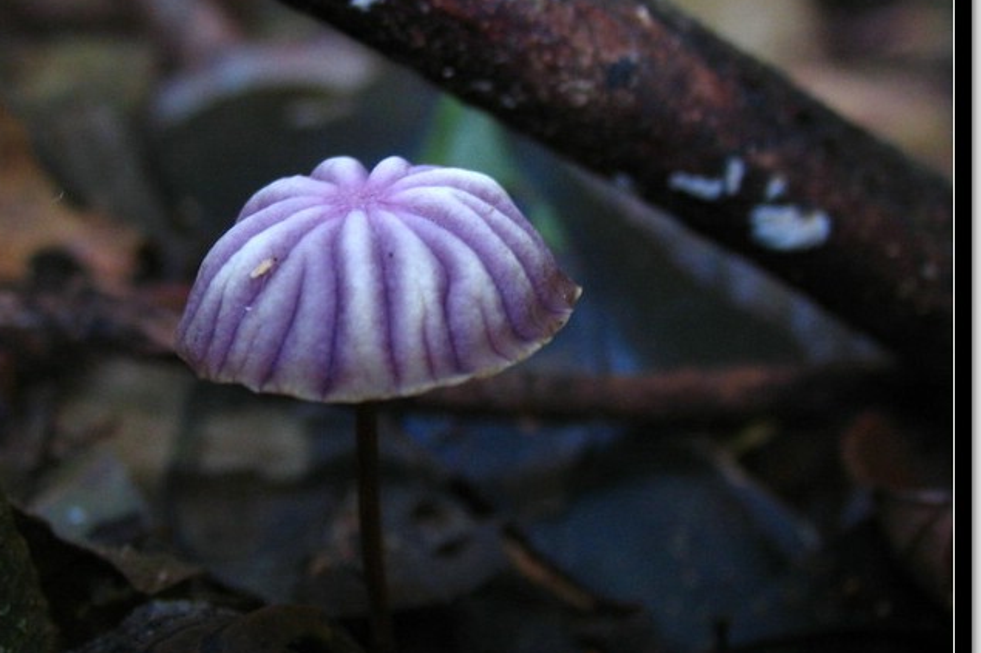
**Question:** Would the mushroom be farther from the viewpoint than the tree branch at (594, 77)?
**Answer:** No.

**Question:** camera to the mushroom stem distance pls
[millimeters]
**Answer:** 119 mm.

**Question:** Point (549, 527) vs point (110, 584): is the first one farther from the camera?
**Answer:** Yes.

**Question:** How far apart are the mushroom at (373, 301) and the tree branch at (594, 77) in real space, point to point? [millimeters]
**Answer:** 43 mm.

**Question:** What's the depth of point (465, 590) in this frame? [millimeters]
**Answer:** 140 mm.

